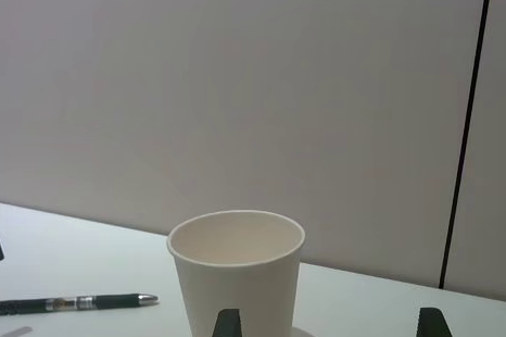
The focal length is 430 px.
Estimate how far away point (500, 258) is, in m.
0.410
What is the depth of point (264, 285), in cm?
26.0
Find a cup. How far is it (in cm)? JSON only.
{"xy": [263, 244], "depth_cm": 32.0}
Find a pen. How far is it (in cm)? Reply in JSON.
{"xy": [10, 307], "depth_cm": 38.0}
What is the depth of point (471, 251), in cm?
41.7
